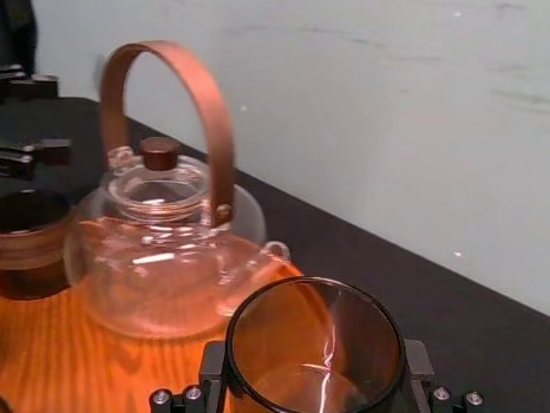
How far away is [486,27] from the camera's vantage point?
13.67 inches

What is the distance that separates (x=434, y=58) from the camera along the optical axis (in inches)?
15.09

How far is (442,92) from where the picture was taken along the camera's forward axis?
15.25 inches

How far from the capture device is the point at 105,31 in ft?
2.440

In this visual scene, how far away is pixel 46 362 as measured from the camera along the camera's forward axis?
0.983ft

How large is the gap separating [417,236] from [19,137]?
54.8cm

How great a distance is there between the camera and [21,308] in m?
0.344

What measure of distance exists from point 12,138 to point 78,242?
417 mm

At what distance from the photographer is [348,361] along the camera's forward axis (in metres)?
0.196

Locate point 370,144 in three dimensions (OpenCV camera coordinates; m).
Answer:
(0.094, -0.061, 0.455)

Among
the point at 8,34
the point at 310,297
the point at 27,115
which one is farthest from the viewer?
the point at 8,34

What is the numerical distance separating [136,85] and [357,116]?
0.409m

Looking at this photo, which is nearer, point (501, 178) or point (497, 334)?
point (497, 334)

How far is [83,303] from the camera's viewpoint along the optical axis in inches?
12.63

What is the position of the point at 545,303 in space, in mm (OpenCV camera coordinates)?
(227, 82, 374)

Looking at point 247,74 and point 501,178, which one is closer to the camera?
point 501,178

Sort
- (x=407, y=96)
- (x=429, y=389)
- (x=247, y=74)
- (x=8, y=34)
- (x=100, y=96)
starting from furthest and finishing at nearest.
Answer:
(x=8, y=34) → (x=247, y=74) → (x=407, y=96) → (x=100, y=96) → (x=429, y=389)

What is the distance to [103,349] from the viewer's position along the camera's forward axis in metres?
0.312

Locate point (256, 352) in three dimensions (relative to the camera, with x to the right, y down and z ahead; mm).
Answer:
(-7, 60, 191)

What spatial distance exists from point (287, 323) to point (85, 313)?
208 mm

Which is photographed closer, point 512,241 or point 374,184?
point 512,241

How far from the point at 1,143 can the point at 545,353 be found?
413mm

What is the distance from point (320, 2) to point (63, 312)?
35.3 centimetres
